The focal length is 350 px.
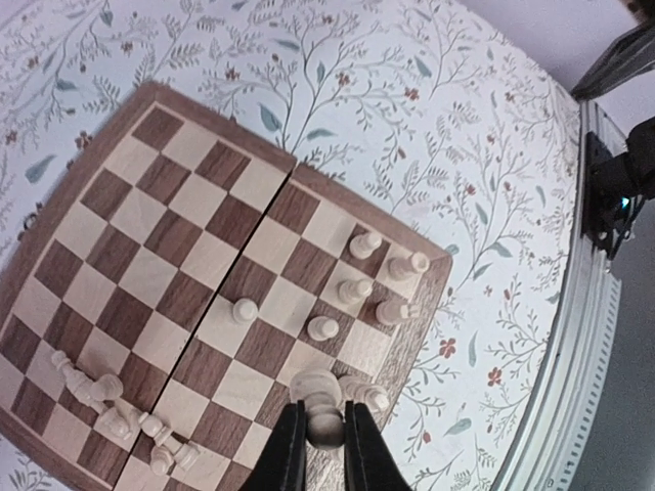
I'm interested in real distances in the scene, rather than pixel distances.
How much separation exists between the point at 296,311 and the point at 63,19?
0.388 meters

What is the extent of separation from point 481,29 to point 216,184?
0.454 metres

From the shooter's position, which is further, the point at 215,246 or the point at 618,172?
the point at 618,172

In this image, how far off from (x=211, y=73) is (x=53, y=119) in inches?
5.90

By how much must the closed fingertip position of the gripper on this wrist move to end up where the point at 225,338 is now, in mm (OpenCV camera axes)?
(-62, 9, 111)

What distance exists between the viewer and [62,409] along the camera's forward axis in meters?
0.162

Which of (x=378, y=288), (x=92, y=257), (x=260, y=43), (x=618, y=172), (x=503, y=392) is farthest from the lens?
(x=618, y=172)

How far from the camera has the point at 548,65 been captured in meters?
0.459

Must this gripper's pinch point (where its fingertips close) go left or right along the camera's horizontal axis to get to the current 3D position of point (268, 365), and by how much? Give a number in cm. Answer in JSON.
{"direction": "left", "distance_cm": 3.6}

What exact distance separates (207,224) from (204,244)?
0.046 ft

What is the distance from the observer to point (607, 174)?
36.1cm

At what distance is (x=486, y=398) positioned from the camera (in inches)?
10.63

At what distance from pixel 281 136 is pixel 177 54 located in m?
0.134

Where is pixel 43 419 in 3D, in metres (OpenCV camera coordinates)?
(-0.184, 0.117, 0.155)

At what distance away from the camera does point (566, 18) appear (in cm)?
37.6

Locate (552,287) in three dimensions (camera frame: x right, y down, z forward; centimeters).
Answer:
(24.7, 5.2, 32.3)

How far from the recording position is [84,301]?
0.607 ft

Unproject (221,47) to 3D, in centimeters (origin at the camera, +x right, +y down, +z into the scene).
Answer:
(-9.8, -18.4, 28.8)

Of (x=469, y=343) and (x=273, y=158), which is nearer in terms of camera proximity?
(x=273, y=158)

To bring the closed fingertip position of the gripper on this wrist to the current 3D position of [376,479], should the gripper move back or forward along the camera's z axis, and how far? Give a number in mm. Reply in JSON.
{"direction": "back", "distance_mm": 36}

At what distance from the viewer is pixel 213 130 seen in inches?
9.34

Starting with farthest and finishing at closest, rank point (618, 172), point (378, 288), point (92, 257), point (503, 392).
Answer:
point (618, 172) → point (503, 392) → point (378, 288) → point (92, 257)

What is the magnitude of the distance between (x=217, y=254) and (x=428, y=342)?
17.8 cm

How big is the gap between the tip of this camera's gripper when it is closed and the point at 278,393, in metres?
0.123

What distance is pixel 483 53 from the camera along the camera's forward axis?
39.8 centimetres

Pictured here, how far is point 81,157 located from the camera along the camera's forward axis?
206 mm
